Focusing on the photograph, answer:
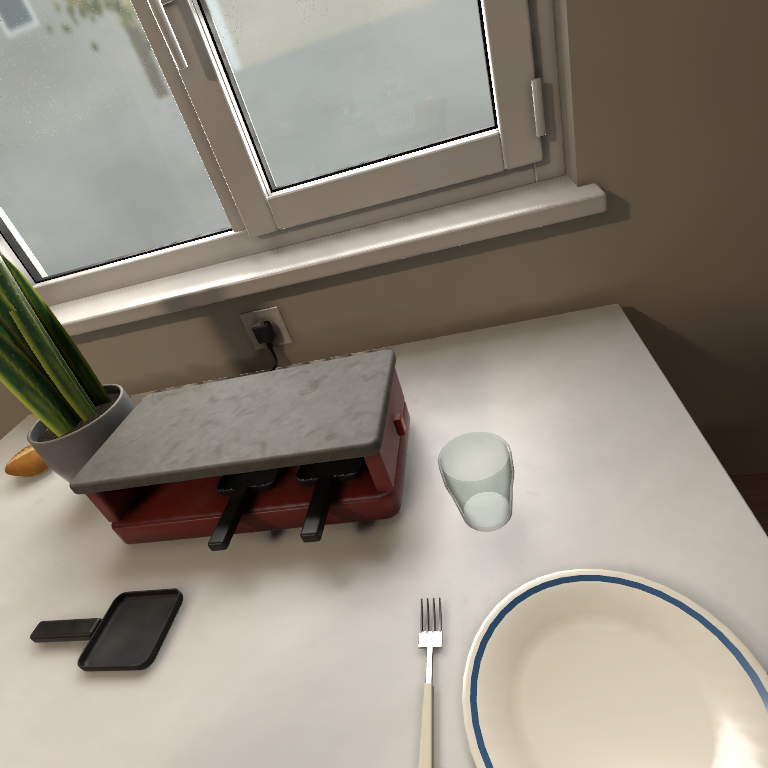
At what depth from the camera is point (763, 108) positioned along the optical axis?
0.687 metres

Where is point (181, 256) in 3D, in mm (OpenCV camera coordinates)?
(-417, -263, 1008)

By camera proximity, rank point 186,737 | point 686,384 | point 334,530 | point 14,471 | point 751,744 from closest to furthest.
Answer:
point 751,744 < point 186,737 < point 334,530 < point 14,471 < point 686,384

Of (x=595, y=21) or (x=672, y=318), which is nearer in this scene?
(x=595, y=21)

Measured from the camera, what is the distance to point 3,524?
0.803 meters

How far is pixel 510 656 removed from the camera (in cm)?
41.2

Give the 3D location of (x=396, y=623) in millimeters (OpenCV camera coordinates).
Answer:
(12, 232, 473)

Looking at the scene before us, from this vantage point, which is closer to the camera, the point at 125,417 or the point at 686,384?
the point at 125,417

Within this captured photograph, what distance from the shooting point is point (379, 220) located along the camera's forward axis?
0.921 metres

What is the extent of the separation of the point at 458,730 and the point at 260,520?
1.054 feet

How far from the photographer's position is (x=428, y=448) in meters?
0.668

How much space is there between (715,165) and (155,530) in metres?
0.955

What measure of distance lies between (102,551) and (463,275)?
2.330ft

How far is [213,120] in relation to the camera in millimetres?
833

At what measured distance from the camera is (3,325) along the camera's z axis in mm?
647

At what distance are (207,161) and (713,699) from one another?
3.295 ft

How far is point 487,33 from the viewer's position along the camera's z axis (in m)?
0.726

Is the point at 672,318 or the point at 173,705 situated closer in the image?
the point at 173,705

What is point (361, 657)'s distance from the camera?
45.5cm

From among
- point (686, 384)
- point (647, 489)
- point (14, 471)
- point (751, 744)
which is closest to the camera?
point (751, 744)

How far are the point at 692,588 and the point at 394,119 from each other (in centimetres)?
237.5

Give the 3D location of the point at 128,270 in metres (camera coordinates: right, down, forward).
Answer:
(-0.543, -0.241, 1.040)

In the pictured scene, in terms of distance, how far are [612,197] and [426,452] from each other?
0.506 m
